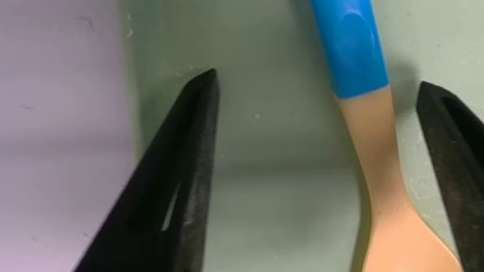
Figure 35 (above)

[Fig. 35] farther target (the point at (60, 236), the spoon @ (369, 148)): point at (60, 236)
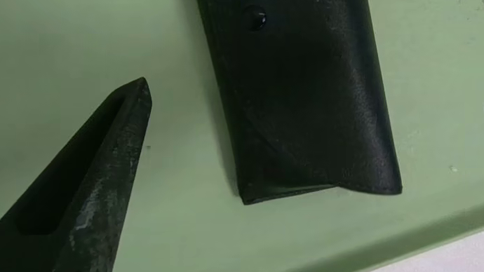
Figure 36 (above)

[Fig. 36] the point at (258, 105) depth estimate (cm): 18.6
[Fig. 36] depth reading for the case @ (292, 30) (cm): 17.7
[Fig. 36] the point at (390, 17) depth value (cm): 21.5
